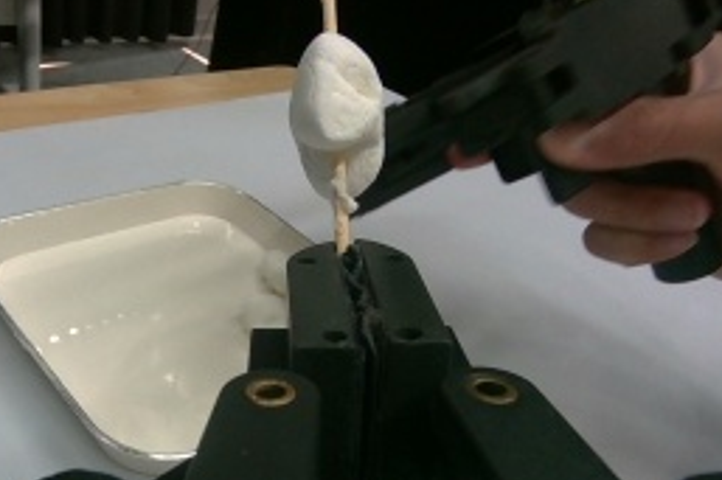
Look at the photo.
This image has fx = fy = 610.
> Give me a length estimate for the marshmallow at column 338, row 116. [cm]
roughly 2.6 cm
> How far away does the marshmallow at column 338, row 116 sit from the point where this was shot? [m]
roughly 0.094 m
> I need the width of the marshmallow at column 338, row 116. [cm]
roughly 1.5 cm
